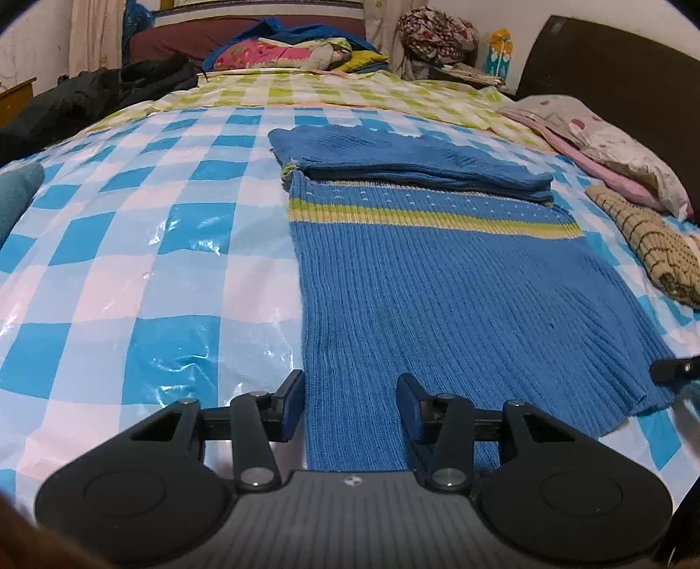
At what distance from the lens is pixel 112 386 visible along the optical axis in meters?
0.131

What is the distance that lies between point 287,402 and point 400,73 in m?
2.221

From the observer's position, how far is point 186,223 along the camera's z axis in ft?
0.754

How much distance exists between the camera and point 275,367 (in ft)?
0.534

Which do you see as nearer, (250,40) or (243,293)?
(243,293)

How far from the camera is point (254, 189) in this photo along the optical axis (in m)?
0.276

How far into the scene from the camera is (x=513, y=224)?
0.977ft

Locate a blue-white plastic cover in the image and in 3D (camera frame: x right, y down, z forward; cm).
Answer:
[130,262], at (-15.5, -1.8, 19.3)

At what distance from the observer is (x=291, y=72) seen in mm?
1023

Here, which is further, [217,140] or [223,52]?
[223,52]

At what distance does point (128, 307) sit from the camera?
168 millimetres

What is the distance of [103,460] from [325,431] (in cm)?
9.9

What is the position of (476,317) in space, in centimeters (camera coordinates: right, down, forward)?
(8.0, 2.0, 19.7)

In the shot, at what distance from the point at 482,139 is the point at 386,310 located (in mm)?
592

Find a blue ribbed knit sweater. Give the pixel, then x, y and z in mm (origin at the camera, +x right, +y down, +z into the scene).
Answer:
(437, 280), at (59, -3, 217)

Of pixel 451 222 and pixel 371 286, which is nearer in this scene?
pixel 371 286

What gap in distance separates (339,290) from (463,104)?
3.263ft

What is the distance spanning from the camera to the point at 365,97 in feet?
2.255

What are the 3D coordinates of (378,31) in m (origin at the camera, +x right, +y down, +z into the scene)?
(0.182, -1.673, 1.664)
